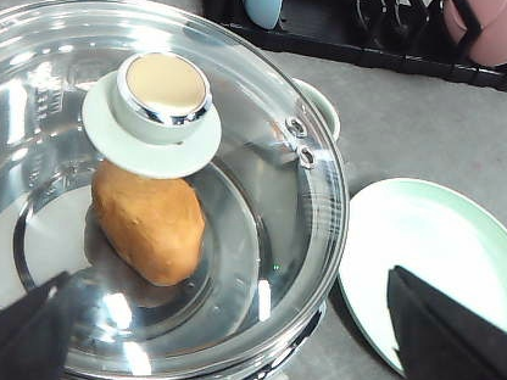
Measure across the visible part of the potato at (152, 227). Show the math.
Physical span: about 7.1 cm
Endpoints: (96, 214), (202, 240)
Span in pixels = sqrt((202 - 96)^2 + (240 - 214)^2) = 109 px
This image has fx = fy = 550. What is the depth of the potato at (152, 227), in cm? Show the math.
Depth = focal length * physical span / span in pixels = 550 * 7.1 / 109 = 35.8 cm
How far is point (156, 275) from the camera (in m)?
0.342
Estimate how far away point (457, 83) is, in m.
0.696
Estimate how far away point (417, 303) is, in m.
0.107
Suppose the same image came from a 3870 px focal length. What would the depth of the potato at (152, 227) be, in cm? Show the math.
Depth = focal length * physical span / span in pixels = 3870 * 7.1 / 109 = 252.1 cm
